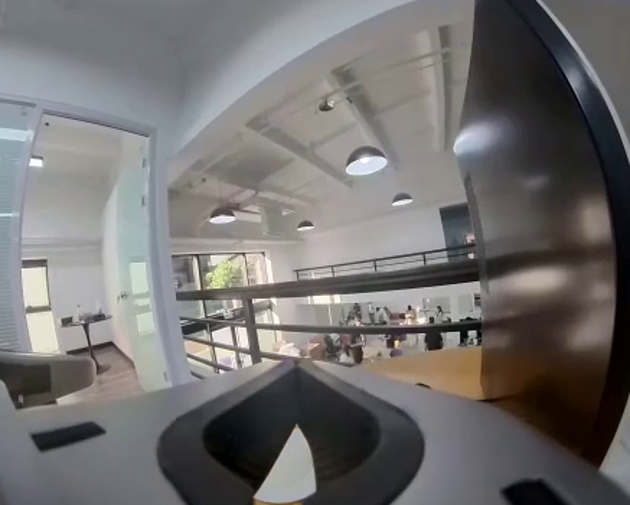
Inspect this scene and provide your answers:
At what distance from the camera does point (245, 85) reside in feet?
3.645

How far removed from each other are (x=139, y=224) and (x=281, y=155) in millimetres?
3093

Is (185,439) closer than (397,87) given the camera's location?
Yes

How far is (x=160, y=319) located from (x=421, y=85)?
4.284 meters

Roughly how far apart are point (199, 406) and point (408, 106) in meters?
4.305

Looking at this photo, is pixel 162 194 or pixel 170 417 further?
pixel 162 194

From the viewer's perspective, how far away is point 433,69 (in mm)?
2415

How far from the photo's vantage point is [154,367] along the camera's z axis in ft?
4.496

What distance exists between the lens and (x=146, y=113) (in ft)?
4.342

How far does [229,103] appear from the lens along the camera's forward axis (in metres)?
1.176

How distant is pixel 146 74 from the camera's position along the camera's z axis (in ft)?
4.249

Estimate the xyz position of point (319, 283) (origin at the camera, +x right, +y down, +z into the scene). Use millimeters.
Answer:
(20, 134, 939)

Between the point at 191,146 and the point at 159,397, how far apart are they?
1.877 m

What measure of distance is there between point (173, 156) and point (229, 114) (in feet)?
2.204

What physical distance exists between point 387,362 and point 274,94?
144.5 centimetres

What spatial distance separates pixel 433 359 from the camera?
0.511 metres

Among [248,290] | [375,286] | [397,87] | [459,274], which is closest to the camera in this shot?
[459,274]

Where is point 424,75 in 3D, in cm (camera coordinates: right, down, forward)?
(161.6, -253.3, 252.6)

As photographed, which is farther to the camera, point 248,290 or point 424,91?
point 424,91

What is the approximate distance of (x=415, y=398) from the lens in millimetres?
65

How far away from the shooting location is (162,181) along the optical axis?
1440 mm

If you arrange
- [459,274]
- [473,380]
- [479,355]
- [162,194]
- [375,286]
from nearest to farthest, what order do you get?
[473,380] → [479,355] → [459,274] → [375,286] → [162,194]

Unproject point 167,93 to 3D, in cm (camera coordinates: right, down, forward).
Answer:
(-130.5, -147.0, 149.0)
